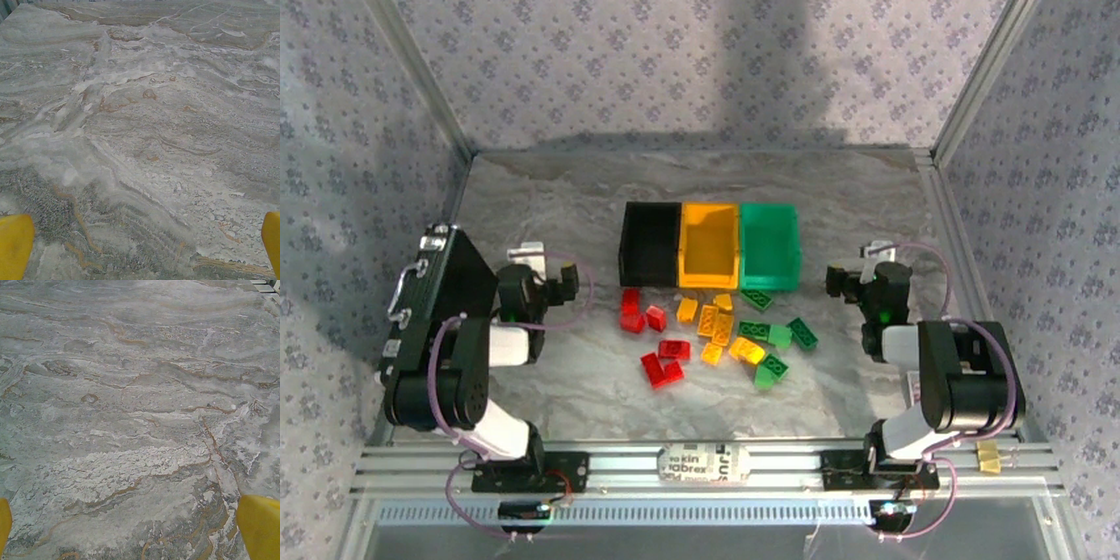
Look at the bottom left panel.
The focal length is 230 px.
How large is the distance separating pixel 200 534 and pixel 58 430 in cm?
12.3

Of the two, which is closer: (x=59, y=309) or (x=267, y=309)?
(x=59, y=309)

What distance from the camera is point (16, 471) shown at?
156mm

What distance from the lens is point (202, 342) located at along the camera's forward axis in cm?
25.9

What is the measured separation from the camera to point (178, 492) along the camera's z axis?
15.7 cm

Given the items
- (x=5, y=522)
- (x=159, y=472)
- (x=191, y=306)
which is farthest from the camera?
(x=191, y=306)

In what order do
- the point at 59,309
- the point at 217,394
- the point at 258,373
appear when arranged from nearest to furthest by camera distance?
the point at 217,394
the point at 258,373
the point at 59,309

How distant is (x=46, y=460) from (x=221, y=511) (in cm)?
12.4

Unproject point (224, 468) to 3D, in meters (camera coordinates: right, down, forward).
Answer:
(0.060, 0.035, 0.170)

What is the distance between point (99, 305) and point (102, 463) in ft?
0.737

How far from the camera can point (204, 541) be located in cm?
14.0

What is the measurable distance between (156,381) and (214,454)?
84mm

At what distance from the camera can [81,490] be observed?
152 mm

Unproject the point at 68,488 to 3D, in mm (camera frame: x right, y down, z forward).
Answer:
(-48, 46, 152)

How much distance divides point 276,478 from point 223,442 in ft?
0.138

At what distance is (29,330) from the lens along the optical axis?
0.840 feet

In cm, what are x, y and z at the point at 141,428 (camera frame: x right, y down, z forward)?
(0.1, 0.7, 18.5)

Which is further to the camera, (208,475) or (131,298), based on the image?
(131,298)

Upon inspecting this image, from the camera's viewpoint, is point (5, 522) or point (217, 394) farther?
point (217, 394)

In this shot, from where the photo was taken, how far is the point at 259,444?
0.606ft

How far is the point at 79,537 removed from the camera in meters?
0.135

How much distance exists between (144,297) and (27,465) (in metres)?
0.267

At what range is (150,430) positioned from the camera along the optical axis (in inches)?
7.29
